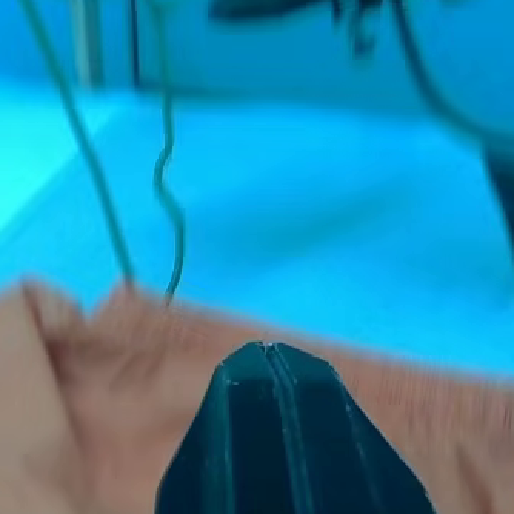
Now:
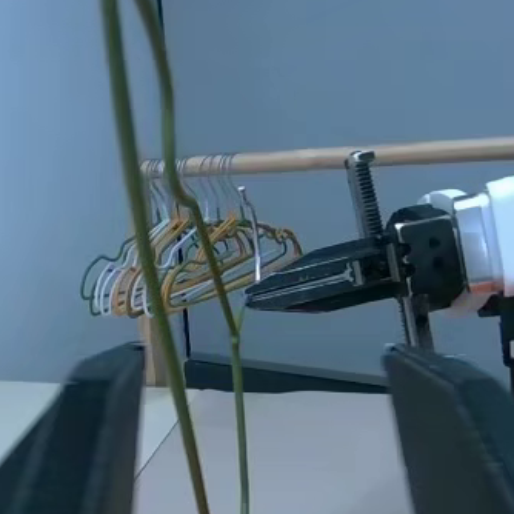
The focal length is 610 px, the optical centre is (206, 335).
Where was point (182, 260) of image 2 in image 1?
out of view
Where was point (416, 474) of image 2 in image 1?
on the gripper
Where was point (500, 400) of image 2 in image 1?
on the gripper
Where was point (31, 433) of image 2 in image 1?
on the gripper
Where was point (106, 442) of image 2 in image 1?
on the gripper
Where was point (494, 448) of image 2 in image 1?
on the gripper
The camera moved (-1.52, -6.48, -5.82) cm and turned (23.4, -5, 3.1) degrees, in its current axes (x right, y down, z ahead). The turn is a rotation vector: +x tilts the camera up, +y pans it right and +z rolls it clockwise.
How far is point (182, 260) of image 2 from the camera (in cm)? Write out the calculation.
Match in image 1: out of view, so can't triangulate
Depth by eye ≈ 78.1 cm
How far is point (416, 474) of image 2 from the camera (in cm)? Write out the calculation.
Match in image 1: it moves with the camera, so can't triangulate
Depth by eye ≈ 9.0 cm
